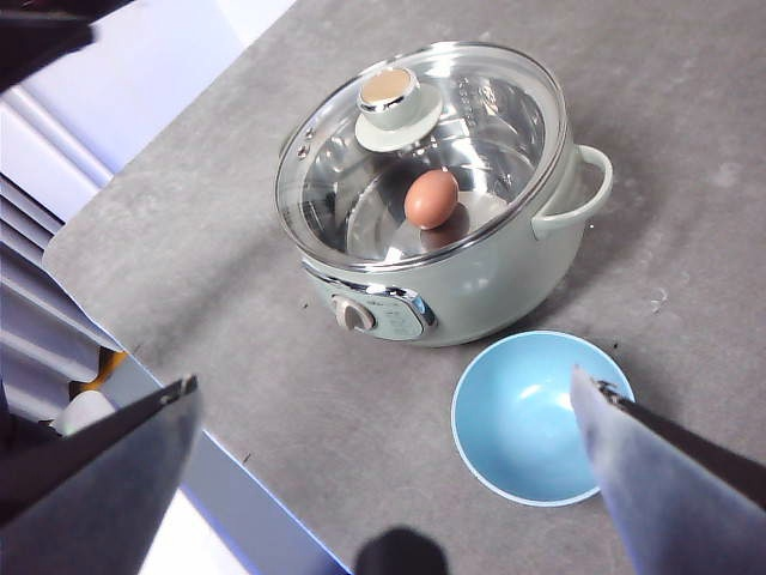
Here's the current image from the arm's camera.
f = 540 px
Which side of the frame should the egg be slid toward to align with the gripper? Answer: left
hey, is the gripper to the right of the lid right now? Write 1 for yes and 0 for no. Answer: 0
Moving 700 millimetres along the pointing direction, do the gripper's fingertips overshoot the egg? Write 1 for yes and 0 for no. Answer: 1
